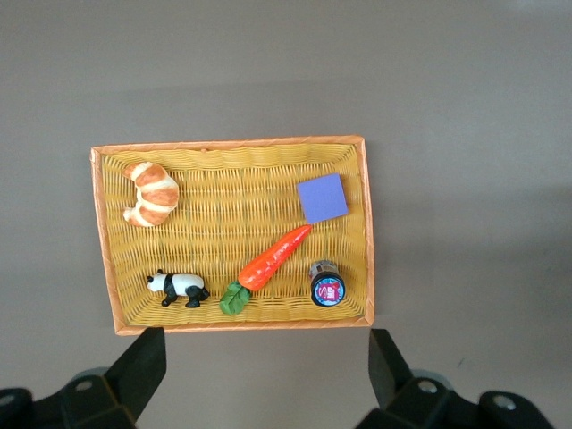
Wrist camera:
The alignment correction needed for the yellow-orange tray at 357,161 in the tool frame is 0.11 m right and 0.11 m up.
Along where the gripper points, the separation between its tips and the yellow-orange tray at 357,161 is 0.35 m.
